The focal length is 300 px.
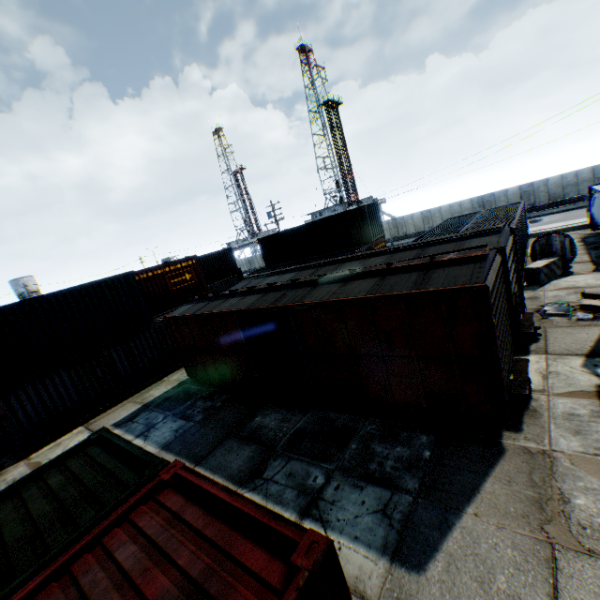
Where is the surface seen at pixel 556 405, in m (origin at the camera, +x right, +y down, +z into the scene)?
(5.98, 2.46, 7.00)

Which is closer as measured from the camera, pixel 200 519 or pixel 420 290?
pixel 200 519

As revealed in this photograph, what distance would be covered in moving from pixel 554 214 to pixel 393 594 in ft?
127

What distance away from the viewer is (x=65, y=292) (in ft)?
44.1

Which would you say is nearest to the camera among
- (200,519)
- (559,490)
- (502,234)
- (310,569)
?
(310,569)

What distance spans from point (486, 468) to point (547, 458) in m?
1.12

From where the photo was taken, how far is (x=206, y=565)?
269 cm

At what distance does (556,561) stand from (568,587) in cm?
32

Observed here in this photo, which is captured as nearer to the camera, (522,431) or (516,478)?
(516,478)

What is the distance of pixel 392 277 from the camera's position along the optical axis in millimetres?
7871

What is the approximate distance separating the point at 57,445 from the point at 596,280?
23567mm

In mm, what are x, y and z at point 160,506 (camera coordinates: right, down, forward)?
(-1650, 2449, 3555)

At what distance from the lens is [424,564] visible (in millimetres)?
4734

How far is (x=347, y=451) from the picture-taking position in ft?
24.6

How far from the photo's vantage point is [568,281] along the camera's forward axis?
13438mm

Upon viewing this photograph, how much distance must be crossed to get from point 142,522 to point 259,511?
1.51m

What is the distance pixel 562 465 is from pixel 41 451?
17.1 m

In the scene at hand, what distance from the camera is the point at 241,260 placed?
6669 centimetres

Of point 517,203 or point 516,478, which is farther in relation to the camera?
point 517,203

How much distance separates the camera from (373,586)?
466 cm

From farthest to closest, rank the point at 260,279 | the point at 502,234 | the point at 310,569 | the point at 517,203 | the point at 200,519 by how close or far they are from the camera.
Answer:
1. the point at 517,203
2. the point at 260,279
3. the point at 502,234
4. the point at 200,519
5. the point at 310,569

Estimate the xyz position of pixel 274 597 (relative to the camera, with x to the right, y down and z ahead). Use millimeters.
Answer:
(-199, 2298, 2316)

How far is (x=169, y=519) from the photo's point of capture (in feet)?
10.9
